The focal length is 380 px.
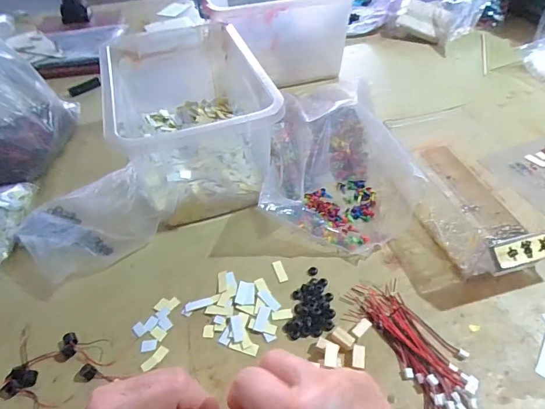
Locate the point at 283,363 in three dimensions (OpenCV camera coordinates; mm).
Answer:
(6, 95, 224)

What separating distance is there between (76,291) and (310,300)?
0.249 metres

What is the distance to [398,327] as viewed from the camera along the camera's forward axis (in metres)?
0.375

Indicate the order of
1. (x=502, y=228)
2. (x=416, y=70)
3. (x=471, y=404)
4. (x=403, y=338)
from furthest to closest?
(x=416, y=70)
(x=502, y=228)
(x=403, y=338)
(x=471, y=404)

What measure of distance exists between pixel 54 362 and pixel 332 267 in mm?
298

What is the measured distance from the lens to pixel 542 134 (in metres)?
0.594

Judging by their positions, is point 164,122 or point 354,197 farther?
point 164,122

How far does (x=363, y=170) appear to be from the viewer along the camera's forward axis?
54.3cm

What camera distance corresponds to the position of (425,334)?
370mm

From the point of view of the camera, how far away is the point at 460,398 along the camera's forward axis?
325 millimetres

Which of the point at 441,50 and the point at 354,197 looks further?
the point at 441,50

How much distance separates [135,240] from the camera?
45.6 cm

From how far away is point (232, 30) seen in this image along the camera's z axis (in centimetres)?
56.1

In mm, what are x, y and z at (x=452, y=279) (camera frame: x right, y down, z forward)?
(199, 83, 416)

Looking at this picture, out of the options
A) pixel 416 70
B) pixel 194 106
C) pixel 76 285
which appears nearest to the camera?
pixel 76 285

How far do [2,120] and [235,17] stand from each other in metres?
0.383

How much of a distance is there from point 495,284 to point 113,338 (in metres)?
0.403

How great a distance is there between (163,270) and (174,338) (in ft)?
0.292

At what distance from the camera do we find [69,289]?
40.4 cm

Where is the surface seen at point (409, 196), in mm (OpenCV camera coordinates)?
(172, -11, 474)

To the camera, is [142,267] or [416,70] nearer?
[142,267]

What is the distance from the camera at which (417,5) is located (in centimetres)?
86.6

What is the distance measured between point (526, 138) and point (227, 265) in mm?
499
